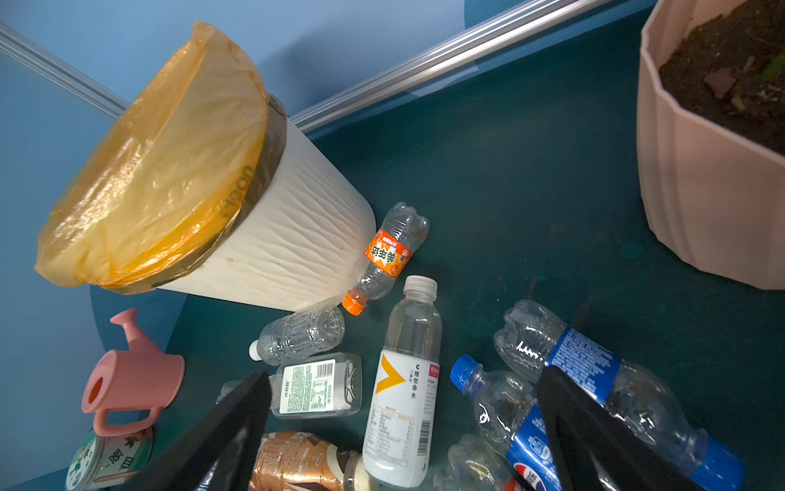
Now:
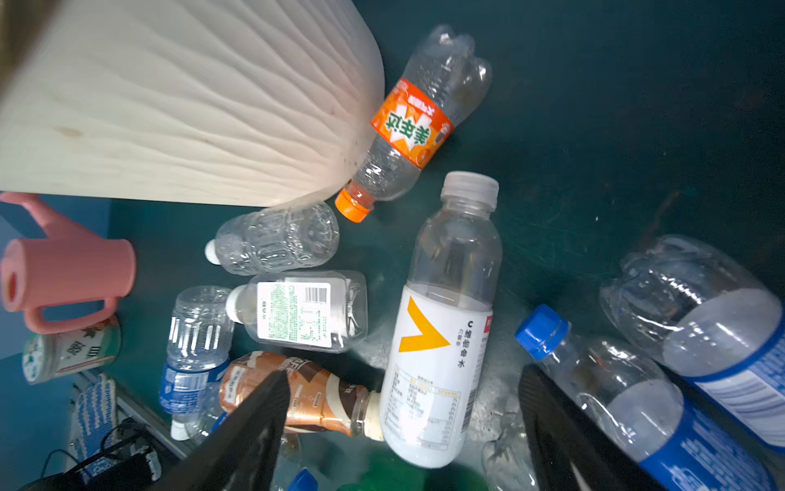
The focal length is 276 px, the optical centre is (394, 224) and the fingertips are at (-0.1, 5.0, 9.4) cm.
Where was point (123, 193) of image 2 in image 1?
[230, 292]
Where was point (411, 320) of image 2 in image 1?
[383, 369]
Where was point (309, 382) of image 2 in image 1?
[314, 446]
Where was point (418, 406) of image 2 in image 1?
[386, 429]
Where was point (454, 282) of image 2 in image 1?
[410, 342]
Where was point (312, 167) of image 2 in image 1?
[329, 280]
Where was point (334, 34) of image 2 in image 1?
[344, 210]
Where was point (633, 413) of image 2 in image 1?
[513, 412]
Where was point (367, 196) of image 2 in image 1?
[362, 297]
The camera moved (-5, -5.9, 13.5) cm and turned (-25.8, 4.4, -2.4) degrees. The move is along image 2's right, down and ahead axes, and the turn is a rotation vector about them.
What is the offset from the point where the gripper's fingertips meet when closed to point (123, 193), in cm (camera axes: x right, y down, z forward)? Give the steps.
Match in image 1: (230, 292)
Lens distortion: small
Without the rotation = (230, 292) rotated by (25.8, -4.4, 2.4) degrees = (200, 158)
Disparity in x = 200 - 123 = 77 px
Pixels from centre = 200 - 394 = -194 px
Depth = (focal length * move right - pixels from centre * move ahead) / disparity = (276 * (-5) - (-194) * 13.5) / 77 = (-1380 - (-2619)) / 77 = 1239 / 77 = 16.1 cm
Right of the camera = (x - centre x) * depth / focal length = (123 - 394) * 16.1 / 276 = -15.8 cm
Down from the camera = (y - centre y) * depth / focal length = (193 - 224) * 16.1 / 276 = -1.8 cm
From the fingertips = (right, down, depth) - fingertips = (-15.8, -1.8, 16.1) - (-0.1, 5.0, 9.4) = (-15.7, -6.8, 6.7) cm
Would closing now pinch that exact spot? no
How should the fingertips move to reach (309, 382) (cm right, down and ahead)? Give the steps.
Match in image 1: (314, 446)
Lens distortion: small
Without the rotation = (314, 446) rotated by (25.8, -4.4, 2.4) degrees = (304, 287)
Disparity in y = 287 - 382 = -95 px
Pixels from centre = 287 - 224 = 63 px
Depth = (focal length * move down - pixels from centre * move ahead) / disparity = (276 * (-5.9) - 63 * 13.5) / (-95) = (-1628.4 - 850.5) / (-95) = -2478.9 / (-95) = 26.1 cm
Right of the camera ≈ -8.0 cm
Down from the camera ≈ 14.0 cm
From the fingertips = (right, down, depth) - fingertips = (-8.0, 14.0, 26.1) - (-0.1, 5.0, 9.4) = (-7.9, 9.0, 16.7) cm
Would closing now pinch that exact spot? no
